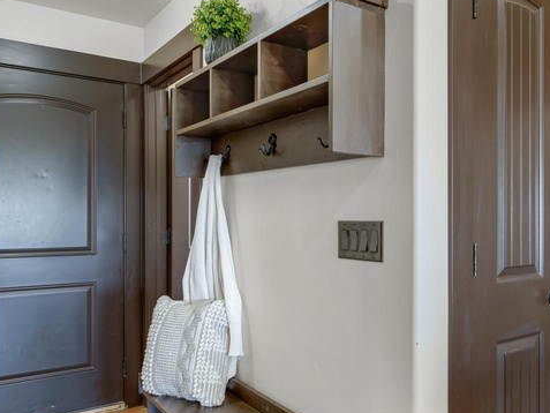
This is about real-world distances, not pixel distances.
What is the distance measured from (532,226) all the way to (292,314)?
34.8 inches

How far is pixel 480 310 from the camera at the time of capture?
5.15 ft

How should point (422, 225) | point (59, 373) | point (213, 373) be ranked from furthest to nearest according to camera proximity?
point (59, 373)
point (213, 373)
point (422, 225)

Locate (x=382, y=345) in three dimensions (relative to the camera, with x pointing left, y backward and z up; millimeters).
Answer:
(-314, -1541, -404)

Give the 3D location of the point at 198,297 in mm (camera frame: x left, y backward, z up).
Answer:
(313, -2377, -390)

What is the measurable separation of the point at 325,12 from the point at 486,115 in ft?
1.84

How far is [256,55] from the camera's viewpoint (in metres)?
1.85

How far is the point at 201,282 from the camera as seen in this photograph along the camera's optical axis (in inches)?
94.0

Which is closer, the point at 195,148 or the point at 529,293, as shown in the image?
the point at 529,293

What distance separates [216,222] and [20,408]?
1873 millimetres

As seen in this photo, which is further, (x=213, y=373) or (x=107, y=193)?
(x=107, y=193)

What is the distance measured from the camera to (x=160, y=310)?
95.2 inches

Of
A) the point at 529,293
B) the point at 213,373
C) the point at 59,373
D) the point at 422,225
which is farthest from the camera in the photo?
the point at 59,373

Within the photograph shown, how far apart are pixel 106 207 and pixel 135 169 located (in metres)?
0.30

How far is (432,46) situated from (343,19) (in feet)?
0.85

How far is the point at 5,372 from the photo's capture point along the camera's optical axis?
3.29 metres

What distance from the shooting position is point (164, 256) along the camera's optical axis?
12.0 feet

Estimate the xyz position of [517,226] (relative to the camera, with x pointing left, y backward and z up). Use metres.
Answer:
(-0.78, -1.68, -0.07)

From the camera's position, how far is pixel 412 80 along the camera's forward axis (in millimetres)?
1459

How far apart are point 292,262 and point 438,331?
655 millimetres

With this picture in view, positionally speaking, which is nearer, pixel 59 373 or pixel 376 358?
pixel 376 358

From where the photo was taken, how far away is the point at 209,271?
2388 millimetres

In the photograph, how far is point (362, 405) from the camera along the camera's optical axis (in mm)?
1615
